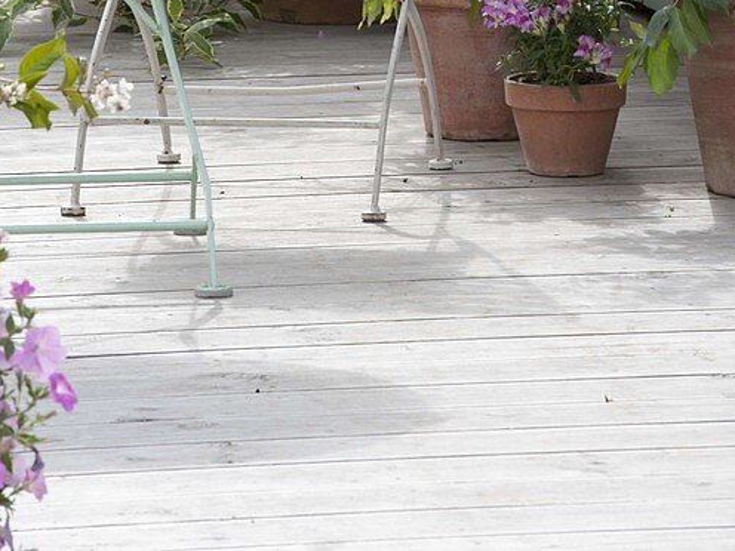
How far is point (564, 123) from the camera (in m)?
7.476
